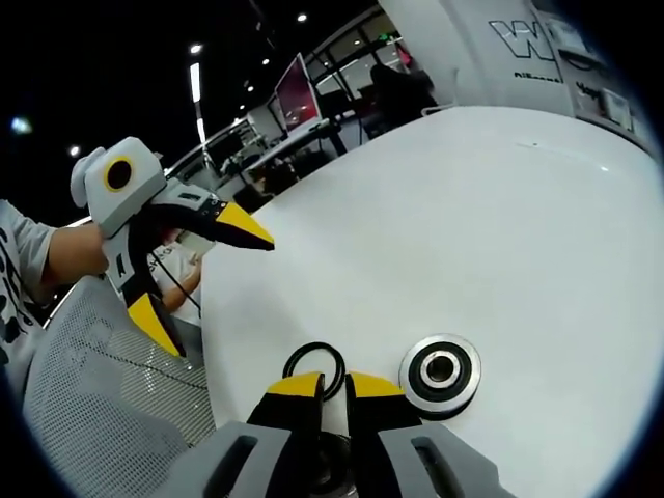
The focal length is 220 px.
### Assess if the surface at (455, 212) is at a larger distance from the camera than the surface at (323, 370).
Yep

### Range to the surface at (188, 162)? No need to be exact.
Around 3302 millimetres

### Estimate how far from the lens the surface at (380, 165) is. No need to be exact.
Around 378 millimetres

